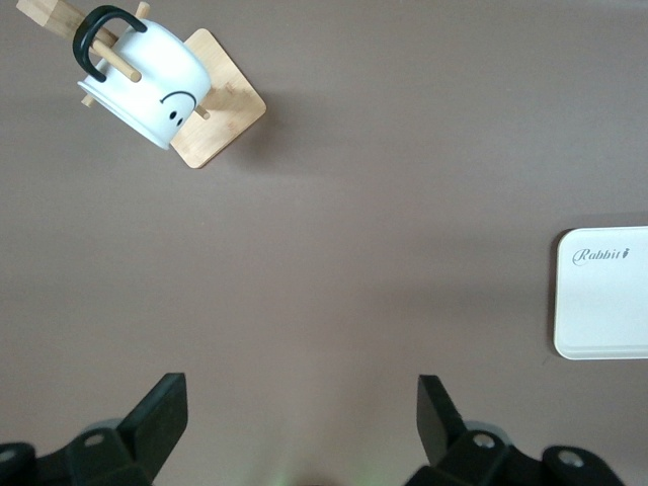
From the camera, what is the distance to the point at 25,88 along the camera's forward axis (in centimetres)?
64.6

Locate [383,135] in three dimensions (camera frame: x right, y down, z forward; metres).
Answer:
(0.090, -0.179, 0.627)

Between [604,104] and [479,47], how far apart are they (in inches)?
8.44

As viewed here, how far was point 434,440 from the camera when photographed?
0.127 meters

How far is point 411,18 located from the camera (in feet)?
1.965

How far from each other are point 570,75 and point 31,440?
3.727ft

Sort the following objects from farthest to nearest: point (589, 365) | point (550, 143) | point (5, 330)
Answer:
1. point (5, 330)
2. point (589, 365)
3. point (550, 143)

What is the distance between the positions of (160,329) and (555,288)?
0.680 meters

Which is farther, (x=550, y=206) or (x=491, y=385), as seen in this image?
(x=491, y=385)

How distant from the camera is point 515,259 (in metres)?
0.643

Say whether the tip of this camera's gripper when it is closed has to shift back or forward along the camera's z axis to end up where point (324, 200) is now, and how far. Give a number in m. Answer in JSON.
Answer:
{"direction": "forward", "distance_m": 0.482}

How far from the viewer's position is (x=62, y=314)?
699 mm

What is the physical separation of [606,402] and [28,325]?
1.031m

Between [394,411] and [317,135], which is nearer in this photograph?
[317,135]

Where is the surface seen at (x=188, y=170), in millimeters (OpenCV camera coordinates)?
(-230, -128, 651)

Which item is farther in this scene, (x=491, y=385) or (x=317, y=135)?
(x=491, y=385)

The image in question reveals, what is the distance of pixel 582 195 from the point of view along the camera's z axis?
2.044 ft

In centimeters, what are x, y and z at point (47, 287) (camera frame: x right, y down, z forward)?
(-50.0, 7.1, 69.3)

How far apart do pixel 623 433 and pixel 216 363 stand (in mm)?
720

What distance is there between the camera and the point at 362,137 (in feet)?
2.063

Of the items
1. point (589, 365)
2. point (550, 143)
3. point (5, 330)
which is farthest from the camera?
point (5, 330)

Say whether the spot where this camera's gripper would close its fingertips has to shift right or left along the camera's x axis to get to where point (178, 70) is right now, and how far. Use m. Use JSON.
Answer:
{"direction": "left", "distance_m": 0.127}

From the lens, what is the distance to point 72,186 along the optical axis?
66.6 cm

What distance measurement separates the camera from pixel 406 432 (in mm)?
696

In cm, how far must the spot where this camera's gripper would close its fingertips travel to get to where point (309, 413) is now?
58.6

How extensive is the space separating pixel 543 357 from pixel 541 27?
1.735 feet

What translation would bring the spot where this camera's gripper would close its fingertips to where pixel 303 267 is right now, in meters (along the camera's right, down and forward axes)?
(-0.030, -0.028, 0.500)
